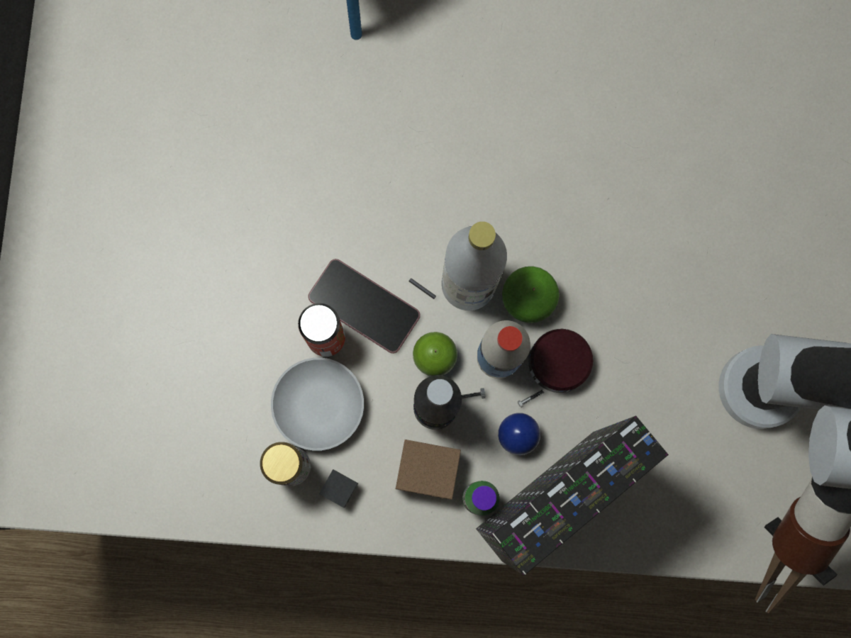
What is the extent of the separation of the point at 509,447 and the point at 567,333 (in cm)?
17.5

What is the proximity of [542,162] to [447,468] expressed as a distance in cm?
45.7

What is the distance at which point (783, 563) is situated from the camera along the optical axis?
1341mm

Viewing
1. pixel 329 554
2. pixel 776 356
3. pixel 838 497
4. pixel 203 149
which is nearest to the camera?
pixel 838 497

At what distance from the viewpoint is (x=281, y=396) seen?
1557 mm

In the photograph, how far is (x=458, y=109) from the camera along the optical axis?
1643 millimetres

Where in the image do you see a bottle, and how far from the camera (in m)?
(437, 402), 1.346 m

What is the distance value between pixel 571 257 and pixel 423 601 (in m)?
0.947

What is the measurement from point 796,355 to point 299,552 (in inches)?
48.45

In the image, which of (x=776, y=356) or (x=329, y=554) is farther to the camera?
(x=329, y=554)

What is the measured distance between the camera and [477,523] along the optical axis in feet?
5.092

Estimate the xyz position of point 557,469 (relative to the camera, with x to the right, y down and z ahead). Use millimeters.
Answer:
(163, 186, 1423)

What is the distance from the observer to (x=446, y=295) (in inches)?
62.21

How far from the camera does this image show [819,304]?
1606mm

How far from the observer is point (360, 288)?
159.2 cm

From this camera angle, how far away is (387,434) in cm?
156.9

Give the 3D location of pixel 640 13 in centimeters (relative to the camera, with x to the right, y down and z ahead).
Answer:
(31.2, -44.4, 167.0)

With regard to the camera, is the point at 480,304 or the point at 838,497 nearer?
the point at 838,497
